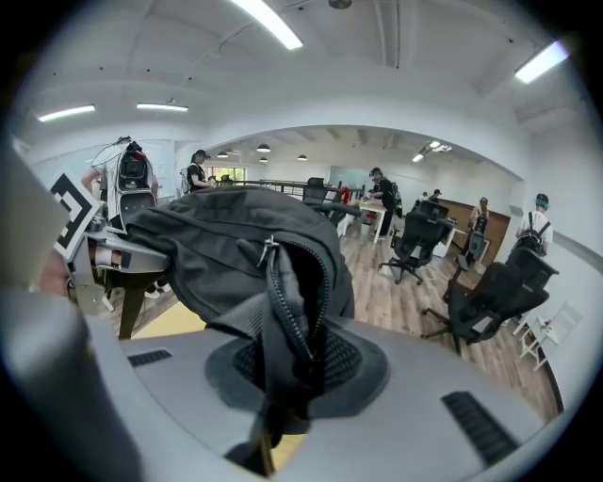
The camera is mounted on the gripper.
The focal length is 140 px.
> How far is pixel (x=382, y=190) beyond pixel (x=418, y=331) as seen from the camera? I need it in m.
1.74
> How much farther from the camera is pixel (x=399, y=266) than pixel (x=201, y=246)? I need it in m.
1.63
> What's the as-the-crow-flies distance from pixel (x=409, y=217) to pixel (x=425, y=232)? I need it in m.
0.24
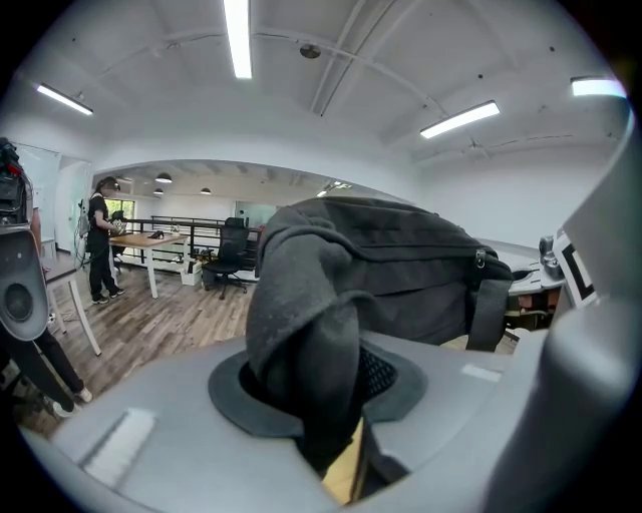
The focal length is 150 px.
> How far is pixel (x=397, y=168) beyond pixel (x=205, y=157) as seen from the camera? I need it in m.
0.98
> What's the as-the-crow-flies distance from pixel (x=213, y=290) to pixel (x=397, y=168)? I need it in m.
4.36
